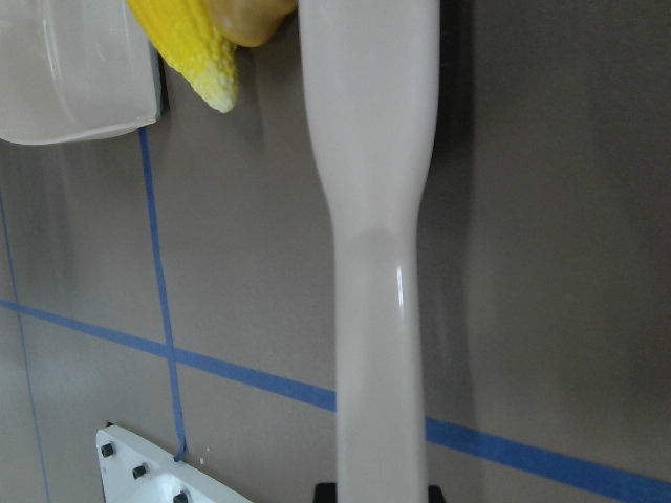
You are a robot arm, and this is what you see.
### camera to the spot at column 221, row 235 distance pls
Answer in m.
0.275 metres

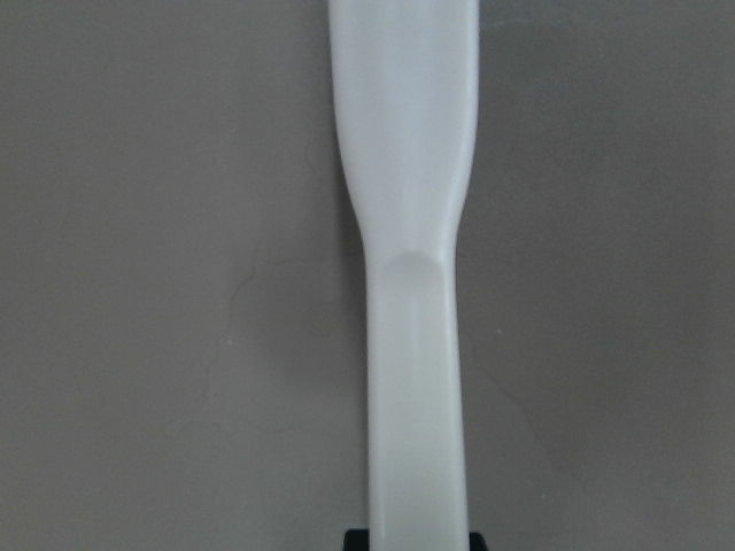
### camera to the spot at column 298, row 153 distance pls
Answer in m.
0.214 metres

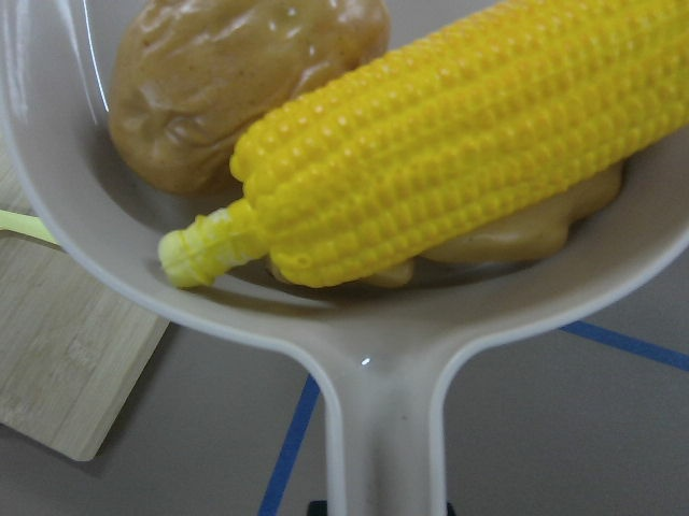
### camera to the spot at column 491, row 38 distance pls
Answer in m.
0.126 metres

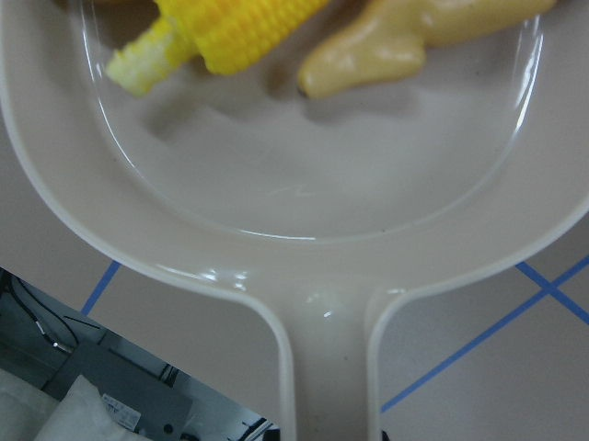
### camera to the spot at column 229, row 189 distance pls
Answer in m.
0.180 metres

